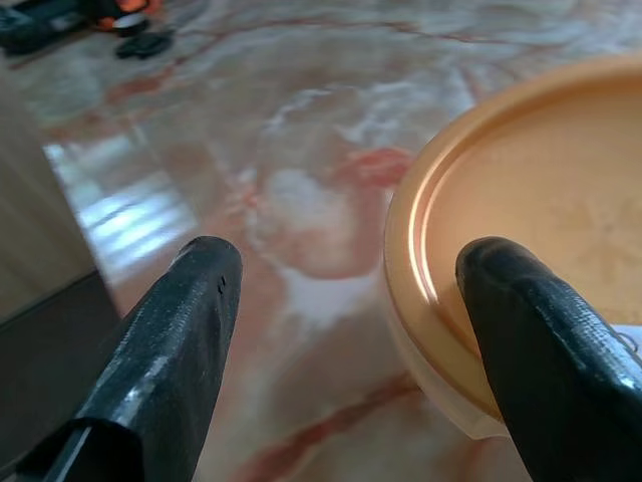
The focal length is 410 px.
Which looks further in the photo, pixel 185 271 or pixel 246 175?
pixel 246 175

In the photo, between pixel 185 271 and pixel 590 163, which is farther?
pixel 590 163

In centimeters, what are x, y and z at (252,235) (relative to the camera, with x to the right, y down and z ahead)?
(-4.2, -0.2, 23.0)

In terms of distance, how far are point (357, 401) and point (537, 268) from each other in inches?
4.09

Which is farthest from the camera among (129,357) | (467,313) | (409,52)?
(409,52)

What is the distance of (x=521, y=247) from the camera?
0.296 feet

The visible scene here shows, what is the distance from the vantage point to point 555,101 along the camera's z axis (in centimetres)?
13.1

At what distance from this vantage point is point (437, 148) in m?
0.13

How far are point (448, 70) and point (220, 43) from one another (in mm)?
246

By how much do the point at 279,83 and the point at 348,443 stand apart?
28.7 centimetres

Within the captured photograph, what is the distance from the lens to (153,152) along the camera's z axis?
1.002ft

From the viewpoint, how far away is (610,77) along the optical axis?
124 mm

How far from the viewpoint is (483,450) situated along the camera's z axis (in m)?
0.14

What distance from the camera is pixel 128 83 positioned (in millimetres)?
394

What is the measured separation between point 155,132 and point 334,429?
27.3 centimetres

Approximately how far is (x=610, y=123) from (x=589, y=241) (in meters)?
0.04

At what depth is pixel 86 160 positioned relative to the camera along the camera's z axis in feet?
1.03

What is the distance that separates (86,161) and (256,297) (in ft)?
0.69

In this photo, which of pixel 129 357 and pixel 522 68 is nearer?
pixel 129 357

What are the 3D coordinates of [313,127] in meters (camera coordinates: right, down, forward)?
(-0.009, -0.080, 0.290)

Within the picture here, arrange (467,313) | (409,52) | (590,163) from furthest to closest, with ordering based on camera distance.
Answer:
(409,52), (590,163), (467,313)

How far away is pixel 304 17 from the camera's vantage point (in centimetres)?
42.9

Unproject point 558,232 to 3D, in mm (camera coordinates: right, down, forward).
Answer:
(67, -2, 116)
